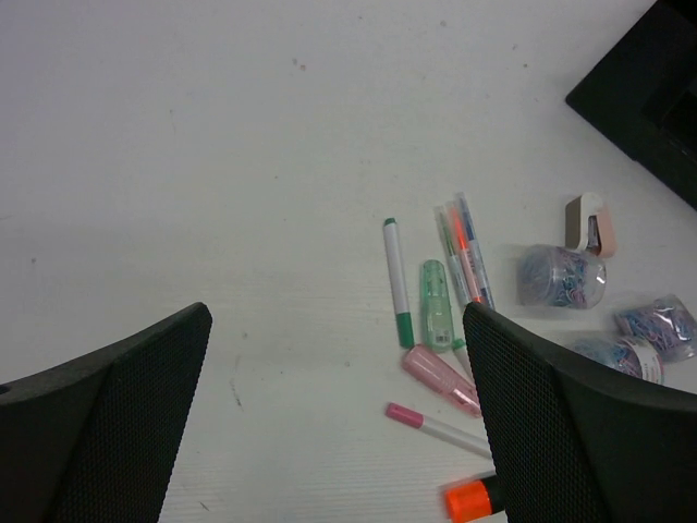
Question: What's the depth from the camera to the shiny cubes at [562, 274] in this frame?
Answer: 371 mm.

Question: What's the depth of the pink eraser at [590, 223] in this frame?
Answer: 424 mm.

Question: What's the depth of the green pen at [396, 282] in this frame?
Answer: 395 mm.

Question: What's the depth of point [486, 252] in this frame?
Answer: 421 mm.

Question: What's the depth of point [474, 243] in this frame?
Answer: 415 mm.

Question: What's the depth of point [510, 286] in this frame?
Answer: 415 mm.

